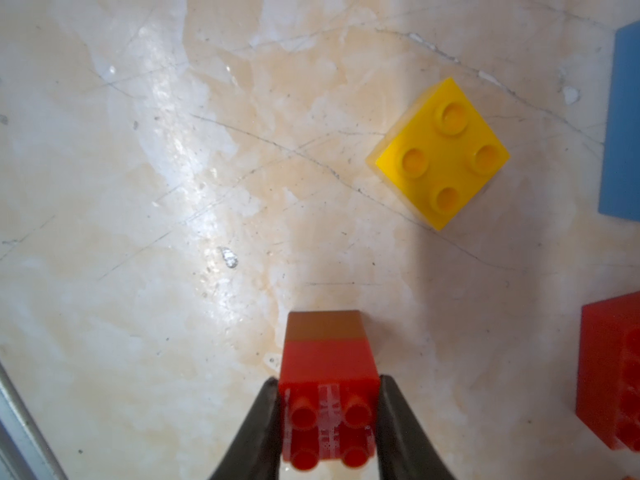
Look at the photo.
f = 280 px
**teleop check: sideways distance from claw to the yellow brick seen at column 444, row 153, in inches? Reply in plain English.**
The arm's lateral step to align the jaws with the yellow brick seen at column 444, row 153 is 1.5 in to the right.

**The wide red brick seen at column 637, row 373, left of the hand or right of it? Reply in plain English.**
With the gripper as reference, the wide red brick seen at column 637, row 373 sits to the right.

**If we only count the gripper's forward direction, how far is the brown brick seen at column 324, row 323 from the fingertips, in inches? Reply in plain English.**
Counting only the direction the gripper points, the brown brick seen at column 324, row 323 is ahead of the jaw tips by 0.9 in.

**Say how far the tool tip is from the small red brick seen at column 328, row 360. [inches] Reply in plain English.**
The Euclidean distance from the gripper fingertips to the small red brick seen at column 328, row 360 is 0.7 in.

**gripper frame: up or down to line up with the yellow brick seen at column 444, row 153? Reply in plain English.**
In the gripper frame, the vertical direction toward the yellow brick seen at column 444, row 153 is up.

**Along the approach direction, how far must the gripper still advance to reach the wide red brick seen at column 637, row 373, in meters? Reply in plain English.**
Only counting the approach direction, the wide red brick seen at column 637, row 373 is forward of the fingertip plane by 0.022 m.

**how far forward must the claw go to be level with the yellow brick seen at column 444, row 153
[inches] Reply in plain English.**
The axial distance from the jaws to the yellow brick seen at column 444, row 153 is 1.2 in.

